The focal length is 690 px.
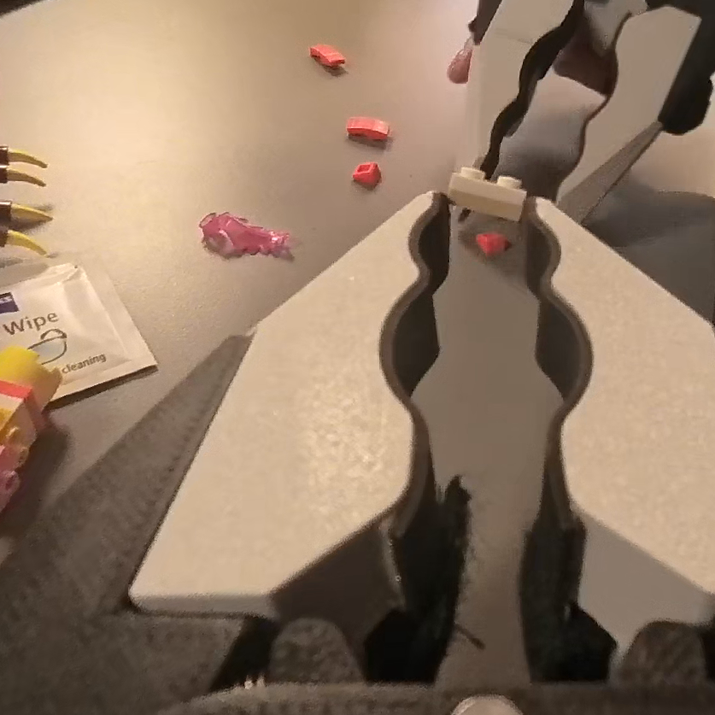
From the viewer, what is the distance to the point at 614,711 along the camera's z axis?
0.053 m

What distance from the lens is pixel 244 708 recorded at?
58 millimetres

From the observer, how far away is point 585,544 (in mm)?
70

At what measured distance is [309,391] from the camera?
90 mm

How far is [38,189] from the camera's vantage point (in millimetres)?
241

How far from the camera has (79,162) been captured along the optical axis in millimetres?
252

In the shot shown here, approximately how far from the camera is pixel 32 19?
304 mm

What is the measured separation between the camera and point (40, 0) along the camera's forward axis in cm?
31.5

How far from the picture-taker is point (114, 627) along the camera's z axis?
0.070 metres
